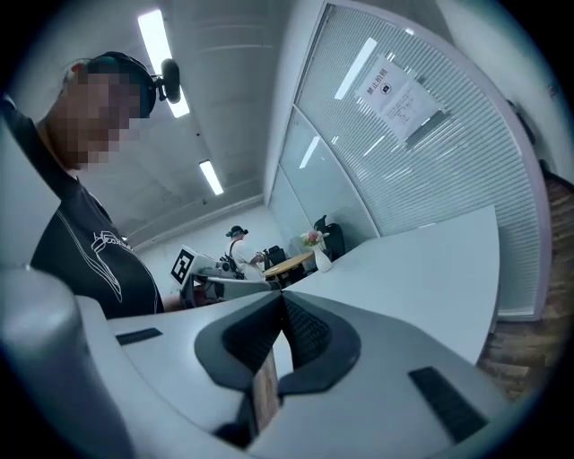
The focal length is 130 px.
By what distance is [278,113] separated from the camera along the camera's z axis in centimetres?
163.2

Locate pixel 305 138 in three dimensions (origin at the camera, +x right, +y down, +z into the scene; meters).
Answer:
(0.235, -1.042, 1.445)

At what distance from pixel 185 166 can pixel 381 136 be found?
13.126 ft

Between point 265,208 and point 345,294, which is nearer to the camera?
point 345,294

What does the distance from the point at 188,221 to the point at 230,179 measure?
1.92 meters

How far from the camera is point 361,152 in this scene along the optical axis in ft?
2.94

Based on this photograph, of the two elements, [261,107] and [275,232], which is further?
[275,232]

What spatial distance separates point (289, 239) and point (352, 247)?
2.48 metres

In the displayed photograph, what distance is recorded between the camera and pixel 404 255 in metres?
0.53

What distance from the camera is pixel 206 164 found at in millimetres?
2199

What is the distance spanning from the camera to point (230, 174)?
3.87 m

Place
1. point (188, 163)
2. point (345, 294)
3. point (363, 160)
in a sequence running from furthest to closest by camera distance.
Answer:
point (188, 163), point (363, 160), point (345, 294)

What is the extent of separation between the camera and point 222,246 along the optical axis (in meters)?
4.14

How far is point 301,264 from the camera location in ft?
7.87

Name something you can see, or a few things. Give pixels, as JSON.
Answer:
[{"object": "person", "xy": [238, 242]}]

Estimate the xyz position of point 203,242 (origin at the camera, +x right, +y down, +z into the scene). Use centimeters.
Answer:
(-273.6, 55.7, 407.3)

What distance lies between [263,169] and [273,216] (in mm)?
1601

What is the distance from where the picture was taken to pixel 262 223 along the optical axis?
454.3cm
